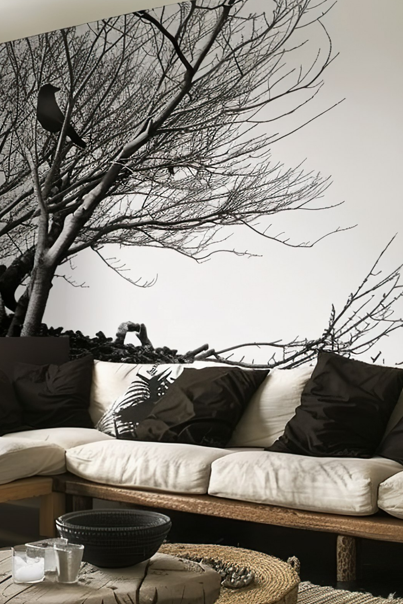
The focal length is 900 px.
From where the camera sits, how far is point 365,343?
4.79 meters

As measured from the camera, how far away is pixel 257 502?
379cm

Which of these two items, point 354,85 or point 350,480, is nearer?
point 350,480

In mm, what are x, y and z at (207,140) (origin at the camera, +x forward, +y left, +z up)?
(5474, -39, 975)

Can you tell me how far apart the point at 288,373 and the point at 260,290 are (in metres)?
0.73

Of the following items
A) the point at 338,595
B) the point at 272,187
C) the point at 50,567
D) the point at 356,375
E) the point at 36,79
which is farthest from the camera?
the point at 36,79

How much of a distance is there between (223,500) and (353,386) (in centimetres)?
83

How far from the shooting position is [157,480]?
13.3 feet

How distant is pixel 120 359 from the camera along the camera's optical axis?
5755mm

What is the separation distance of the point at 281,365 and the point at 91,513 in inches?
113

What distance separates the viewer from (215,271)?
17.6ft

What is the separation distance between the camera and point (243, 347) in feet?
17.1

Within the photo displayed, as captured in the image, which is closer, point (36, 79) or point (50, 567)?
point (50, 567)

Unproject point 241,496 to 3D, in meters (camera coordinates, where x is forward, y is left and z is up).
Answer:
(3.80, -0.17, -0.83)

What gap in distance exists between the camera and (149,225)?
5.66m

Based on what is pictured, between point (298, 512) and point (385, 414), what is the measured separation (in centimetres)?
70

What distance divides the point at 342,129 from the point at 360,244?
2.16ft

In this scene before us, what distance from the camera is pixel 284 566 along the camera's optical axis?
10.0 ft

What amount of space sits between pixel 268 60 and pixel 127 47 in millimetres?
1037

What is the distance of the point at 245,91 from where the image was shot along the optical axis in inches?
210

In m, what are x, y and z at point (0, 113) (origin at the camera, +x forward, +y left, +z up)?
(6.31, 1.39, 1.30)

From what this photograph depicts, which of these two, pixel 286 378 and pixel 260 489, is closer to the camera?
pixel 260 489

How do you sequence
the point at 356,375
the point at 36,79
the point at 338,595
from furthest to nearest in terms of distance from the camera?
the point at 36,79
the point at 356,375
the point at 338,595
